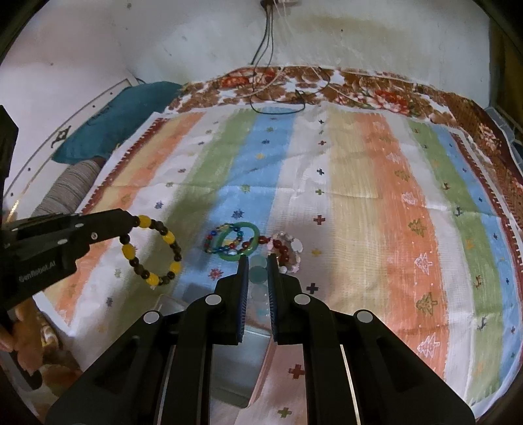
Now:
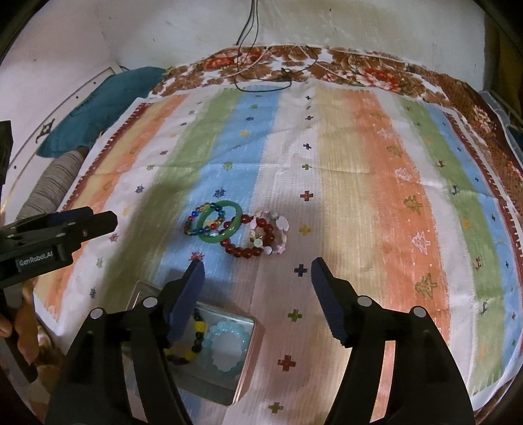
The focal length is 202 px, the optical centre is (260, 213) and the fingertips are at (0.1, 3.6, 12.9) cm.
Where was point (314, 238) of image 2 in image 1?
[325, 260]
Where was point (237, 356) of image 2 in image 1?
[252, 365]
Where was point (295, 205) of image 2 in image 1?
[309, 229]
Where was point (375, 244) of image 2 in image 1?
[381, 266]
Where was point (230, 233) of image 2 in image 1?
[248, 253]
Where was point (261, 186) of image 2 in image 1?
[276, 209]
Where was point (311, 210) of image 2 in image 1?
[322, 233]
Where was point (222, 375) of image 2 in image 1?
[237, 382]
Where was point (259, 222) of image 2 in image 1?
[275, 244]
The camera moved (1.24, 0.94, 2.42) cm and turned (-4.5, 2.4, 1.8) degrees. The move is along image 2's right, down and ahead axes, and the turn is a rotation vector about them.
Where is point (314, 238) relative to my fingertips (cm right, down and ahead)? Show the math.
Same point in image 1: (325, 260)
Lens distortion: small
Corrected for the turn = (325, 260) rotated by (4.5, -2.4, -1.8) degrees = (316, 241)
Disparity in y = 241 - 238 = 3 px, too small to triangulate
Estimated depth ~ 26.0 cm
Right of the camera ~ 7.2 cm
Down from the camera ~ 3.3 cm
From the fingertips = (right, down, depth) - fingertips = (7.2, 3.3, 26.0) - (0.1, 3.6, 12.9) = (7.1, -0.3, 13.1) cm
Between the fingers? no
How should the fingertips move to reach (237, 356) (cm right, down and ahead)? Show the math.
Same point in image 1: (252, 365)
Lens distortion: too large to triangulate
Estimated depth ~ 18.6 cm
Right of the camera ~ -2.7 cm
Down from the camera ~ 16.2 cm
From the fingertips = (right, down, depth) - fingertips = (-2.7, 16.2, 18.6) - (0.1, 3.6, 12.9) = (-2.8, 12.6, 5.7) cm
Between the fingers? no
